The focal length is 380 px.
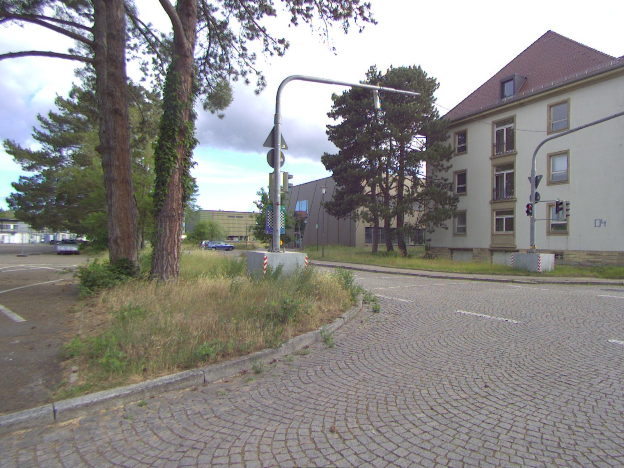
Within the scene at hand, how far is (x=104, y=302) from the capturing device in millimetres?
7338

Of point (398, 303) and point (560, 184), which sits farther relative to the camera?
point (560, 184)

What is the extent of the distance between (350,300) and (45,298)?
647cm

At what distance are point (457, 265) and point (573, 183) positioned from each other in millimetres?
12506

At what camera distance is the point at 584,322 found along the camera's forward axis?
7.01 metres

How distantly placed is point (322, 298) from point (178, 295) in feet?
9.62

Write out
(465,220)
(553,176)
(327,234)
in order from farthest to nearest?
(327,234), (465,220), (553,176)

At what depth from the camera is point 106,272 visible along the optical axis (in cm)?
968

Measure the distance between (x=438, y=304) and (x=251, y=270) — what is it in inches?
186

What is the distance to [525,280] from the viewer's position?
1469 cm

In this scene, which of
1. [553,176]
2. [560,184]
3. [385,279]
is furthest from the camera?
[553,176]

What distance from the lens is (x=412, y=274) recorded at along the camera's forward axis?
16.5 m

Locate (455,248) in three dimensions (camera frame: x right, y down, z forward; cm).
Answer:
(1315, 130, 3486)

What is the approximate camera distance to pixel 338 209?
111 feet

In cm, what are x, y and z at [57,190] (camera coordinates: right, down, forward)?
(-2744, -452, 4208)

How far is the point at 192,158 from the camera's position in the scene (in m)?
10.3

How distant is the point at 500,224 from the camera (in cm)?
3254

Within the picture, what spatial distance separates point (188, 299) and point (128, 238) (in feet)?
11.8

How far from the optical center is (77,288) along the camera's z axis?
876cm

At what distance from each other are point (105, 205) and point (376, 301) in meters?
7.25

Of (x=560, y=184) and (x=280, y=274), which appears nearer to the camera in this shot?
(x=280, y=274)

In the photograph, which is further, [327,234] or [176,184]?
[327,234]

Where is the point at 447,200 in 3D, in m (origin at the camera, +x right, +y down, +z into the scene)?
(11.34, -2.67, 31.86)
